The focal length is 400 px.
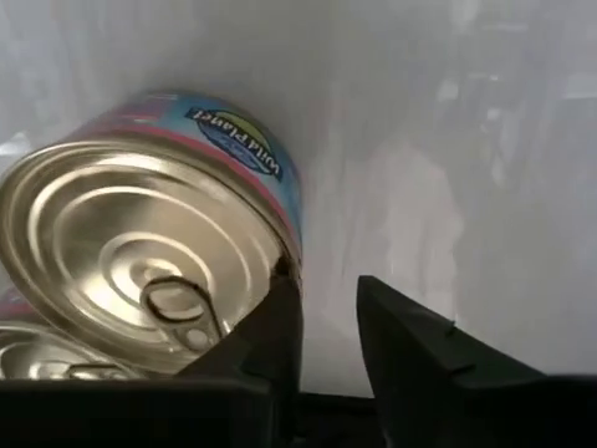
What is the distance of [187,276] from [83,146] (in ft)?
0.138

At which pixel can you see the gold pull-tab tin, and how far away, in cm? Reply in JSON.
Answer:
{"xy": [139, 260], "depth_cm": 10.9}

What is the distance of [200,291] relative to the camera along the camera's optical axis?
0.112m

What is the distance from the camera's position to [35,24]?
122 mm

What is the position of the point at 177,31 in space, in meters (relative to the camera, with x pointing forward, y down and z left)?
(0.117, -0.057, 0.036)

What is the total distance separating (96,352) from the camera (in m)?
0.123

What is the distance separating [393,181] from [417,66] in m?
0.037

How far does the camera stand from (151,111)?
0.354 ft

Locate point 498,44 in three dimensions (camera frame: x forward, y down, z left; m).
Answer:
(0.109, -0.049, -0.054)

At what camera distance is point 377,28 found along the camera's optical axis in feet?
0.362

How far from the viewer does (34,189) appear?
98mm

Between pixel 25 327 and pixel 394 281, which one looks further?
pixel 394 281

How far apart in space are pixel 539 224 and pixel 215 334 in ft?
0.373

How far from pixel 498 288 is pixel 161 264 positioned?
125 mm

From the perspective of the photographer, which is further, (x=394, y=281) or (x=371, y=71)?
(x=394, y=281)

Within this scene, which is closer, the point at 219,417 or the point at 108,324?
the point at 219,417

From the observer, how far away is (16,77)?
0.434 ft

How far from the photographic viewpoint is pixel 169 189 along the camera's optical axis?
9.6cm
